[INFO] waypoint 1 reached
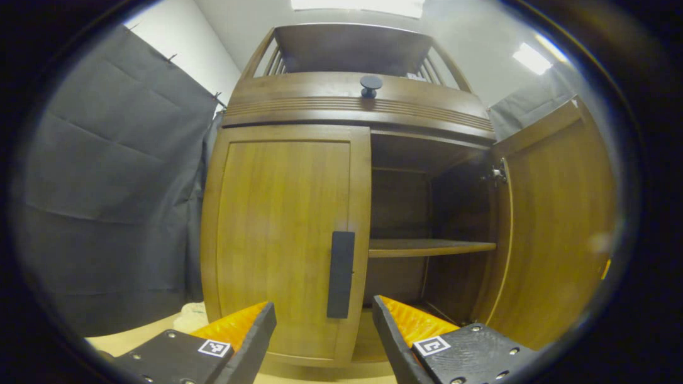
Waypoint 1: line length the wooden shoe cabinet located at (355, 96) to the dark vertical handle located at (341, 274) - 93 millimeters
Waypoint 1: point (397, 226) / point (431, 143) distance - 100 millimeters
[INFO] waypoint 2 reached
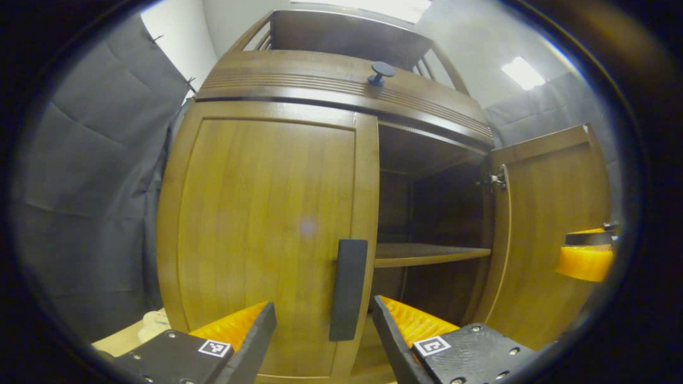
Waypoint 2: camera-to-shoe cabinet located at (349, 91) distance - 76 millimeters
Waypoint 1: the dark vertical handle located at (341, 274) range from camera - 65 millimeters
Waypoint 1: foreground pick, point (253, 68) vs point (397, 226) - point (253, 68)
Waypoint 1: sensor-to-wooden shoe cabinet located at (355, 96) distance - 93 millimeters
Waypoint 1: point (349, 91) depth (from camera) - 94 millimeters
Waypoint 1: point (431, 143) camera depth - 97 millimeters
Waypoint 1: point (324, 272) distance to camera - 73 millimeters
